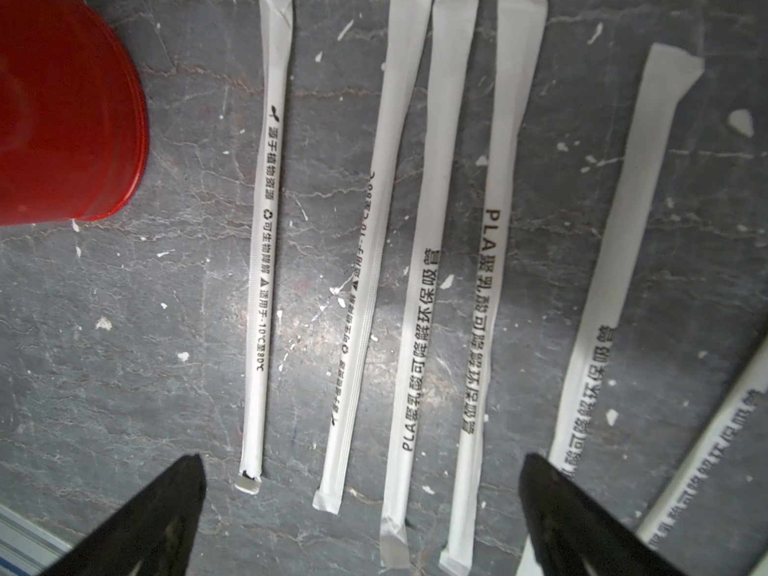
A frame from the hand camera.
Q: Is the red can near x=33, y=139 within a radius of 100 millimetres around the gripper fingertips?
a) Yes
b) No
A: b)
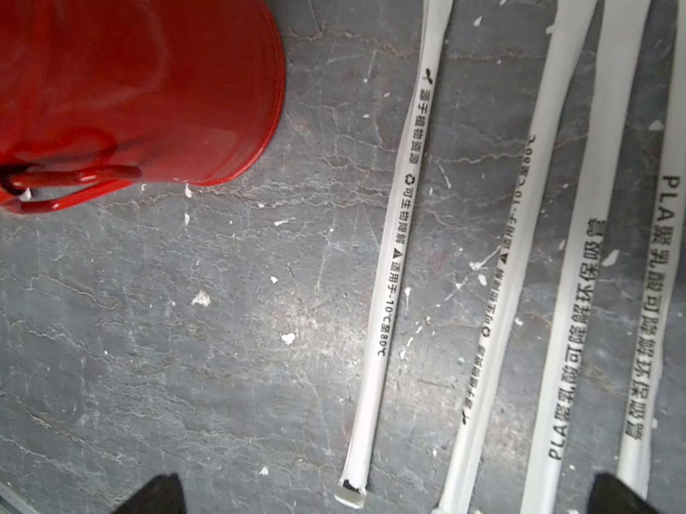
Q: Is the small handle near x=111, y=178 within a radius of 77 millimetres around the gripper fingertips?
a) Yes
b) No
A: b)
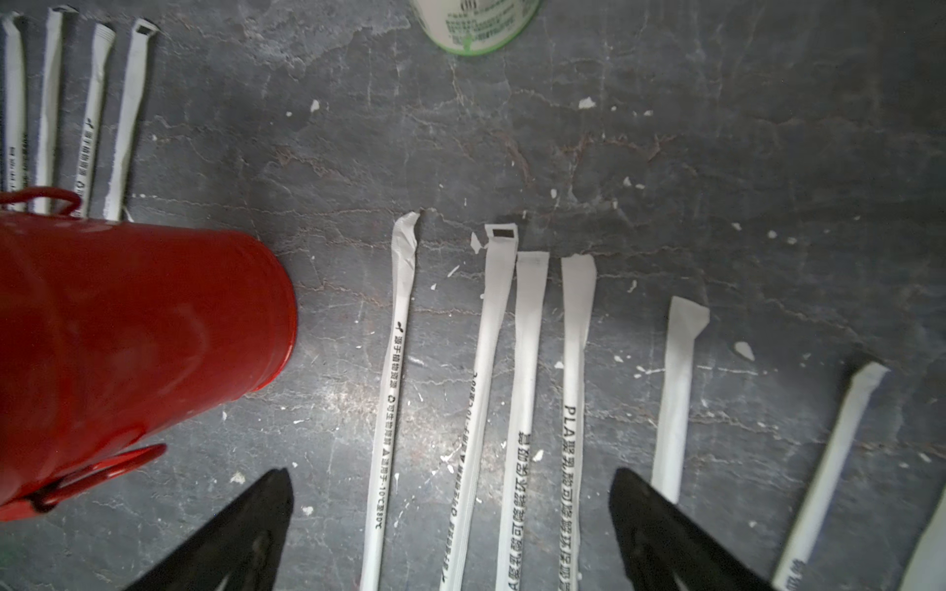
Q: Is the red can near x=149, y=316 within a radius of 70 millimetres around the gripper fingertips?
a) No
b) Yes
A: a)
